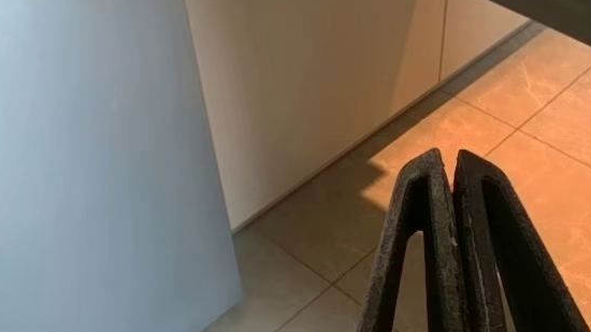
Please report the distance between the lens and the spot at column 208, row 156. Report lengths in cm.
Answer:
roughly 99 centimetres
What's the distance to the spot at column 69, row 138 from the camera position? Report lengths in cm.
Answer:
roughly 81 centimetres
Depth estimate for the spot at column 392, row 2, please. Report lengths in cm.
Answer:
roughly 124 centimetres
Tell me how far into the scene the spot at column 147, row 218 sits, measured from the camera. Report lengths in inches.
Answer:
roughly 38 inches
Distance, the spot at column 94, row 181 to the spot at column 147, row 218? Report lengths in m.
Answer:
roughly 0.11 metres
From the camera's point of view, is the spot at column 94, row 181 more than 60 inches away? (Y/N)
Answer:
N
